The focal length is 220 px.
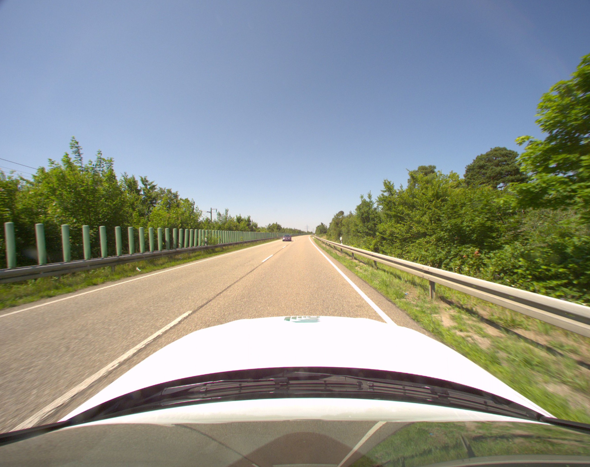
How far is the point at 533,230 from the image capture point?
8915mm

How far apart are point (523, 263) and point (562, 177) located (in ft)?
8.16

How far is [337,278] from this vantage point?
7.34 meters

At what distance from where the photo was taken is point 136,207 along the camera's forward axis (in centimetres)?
1911

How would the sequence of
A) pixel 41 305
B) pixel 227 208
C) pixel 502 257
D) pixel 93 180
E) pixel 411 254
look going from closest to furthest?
pixel 41 305 → pixel 502 257 → pixel 411 254 → pixel 93 180 → pixel 227 208

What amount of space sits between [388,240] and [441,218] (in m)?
6.47

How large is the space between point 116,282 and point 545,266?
490 inches

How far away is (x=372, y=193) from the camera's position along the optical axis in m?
20.9

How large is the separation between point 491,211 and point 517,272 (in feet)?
8.50

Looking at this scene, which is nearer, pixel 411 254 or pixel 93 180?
pixel 411 254

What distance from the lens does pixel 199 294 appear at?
18.5ft

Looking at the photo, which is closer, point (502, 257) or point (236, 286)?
point (236, 286)

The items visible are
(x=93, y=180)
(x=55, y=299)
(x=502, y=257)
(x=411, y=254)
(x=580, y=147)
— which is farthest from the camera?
(x=93, y=180)

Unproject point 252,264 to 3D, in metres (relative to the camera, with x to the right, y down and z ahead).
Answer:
(-2.37, 1.61, 11.25)

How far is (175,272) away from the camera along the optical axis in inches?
365

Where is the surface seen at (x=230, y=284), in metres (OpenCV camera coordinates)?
(-2.12, 1.60, 6.82)

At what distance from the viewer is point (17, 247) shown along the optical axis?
5.90 meters

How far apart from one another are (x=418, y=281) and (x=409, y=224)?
7108 millimetres

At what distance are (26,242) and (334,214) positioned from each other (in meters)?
44.3

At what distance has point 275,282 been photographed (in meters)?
6.95

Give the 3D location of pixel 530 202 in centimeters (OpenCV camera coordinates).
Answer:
(565, -71, 539)

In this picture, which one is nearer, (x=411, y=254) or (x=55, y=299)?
(x=55, y=299)

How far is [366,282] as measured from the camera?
22.4 feet
